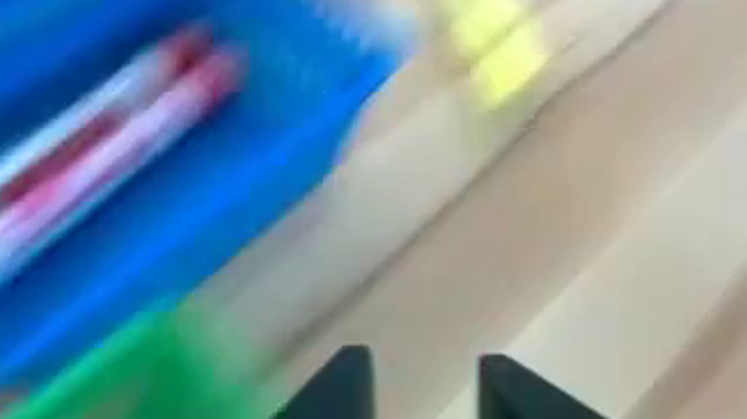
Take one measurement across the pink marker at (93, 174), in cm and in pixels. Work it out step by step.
Physical size ~ 1.8 cm
Edges: (73, 149), (109, 194)
Apparent size = sqrt((109 - 73)**2 + (194 - 149)**2) = 58 px
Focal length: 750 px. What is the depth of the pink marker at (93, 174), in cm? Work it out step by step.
Depth = focal length * physical size / apparent size = 750 * 1.8 / 58 = 23.3 cm
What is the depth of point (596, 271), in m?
0.261
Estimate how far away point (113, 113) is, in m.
0.250
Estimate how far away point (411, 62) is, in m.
0.299
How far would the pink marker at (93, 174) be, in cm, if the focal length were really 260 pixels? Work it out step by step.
Depth = focal length * physical size / apparent size = 260 * 1.8 / 58 = 8.1 cm
